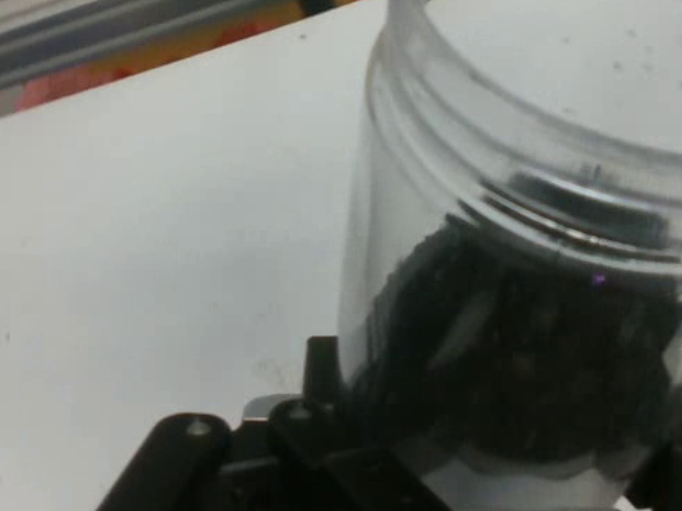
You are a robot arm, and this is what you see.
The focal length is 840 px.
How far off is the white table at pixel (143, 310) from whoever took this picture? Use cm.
46.2
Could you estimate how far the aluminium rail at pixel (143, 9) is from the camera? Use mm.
675
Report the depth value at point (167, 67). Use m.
0.547
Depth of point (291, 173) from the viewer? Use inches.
18.8
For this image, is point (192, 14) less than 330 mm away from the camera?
No
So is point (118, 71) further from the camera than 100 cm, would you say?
No
